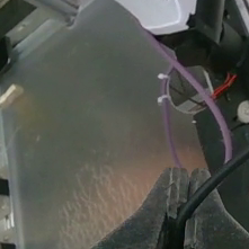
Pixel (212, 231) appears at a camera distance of 9.2cm.
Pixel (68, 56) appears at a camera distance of 86.8cm.
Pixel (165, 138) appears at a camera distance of 67.3cm.
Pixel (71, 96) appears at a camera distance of 83.4cm.
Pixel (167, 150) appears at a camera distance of 66.6cm.
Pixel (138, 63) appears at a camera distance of 74.8cm.
